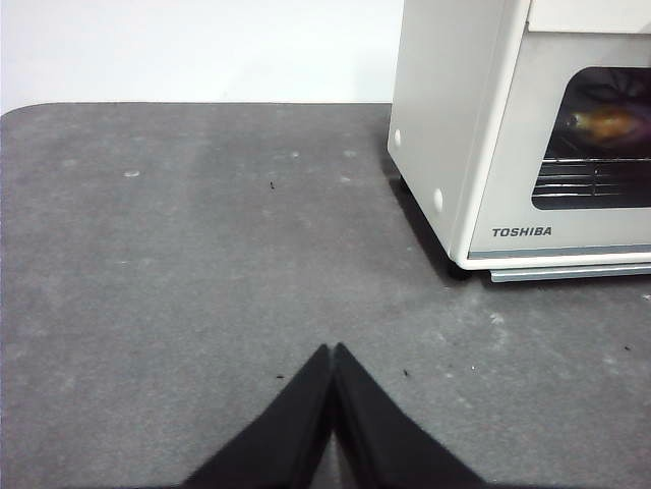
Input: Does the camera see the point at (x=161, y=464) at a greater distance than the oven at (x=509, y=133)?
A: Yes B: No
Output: B: No
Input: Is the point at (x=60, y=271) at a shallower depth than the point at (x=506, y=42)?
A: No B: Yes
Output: A: No
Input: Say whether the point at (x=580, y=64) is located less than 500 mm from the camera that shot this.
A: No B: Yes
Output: B: Yes
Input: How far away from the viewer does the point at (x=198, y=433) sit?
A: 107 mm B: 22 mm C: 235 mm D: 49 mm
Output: C: 235 mm
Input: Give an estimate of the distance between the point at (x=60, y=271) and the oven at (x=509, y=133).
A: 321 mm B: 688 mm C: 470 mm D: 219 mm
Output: A: 321 mm
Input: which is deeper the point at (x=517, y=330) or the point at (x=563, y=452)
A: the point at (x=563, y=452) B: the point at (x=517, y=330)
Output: B: the point at (x=517, y=330)
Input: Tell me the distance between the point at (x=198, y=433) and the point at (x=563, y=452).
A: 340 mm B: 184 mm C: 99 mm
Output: B: 184 mm
